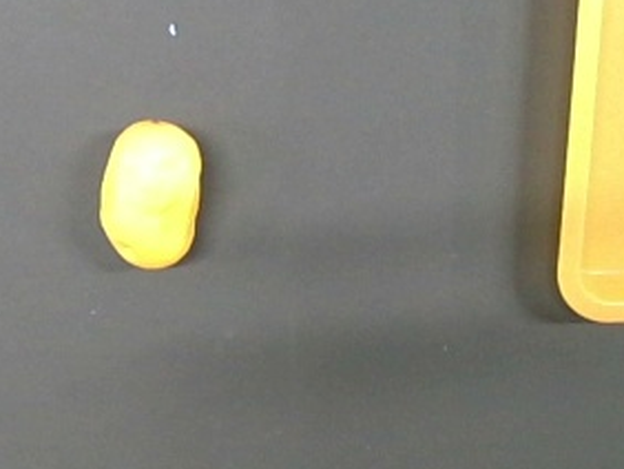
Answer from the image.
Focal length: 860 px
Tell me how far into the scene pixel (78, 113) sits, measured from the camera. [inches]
The camera is 20.9 inches from pixel (78, 113).
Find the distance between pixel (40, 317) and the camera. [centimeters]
About 56.0 centimeters from the camera.
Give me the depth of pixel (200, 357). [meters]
0.584 meters.
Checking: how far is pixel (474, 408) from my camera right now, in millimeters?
Around 624 millimeters.
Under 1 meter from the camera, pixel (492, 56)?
Yes.
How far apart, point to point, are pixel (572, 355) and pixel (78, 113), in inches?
Best guess: 14.7 inches.
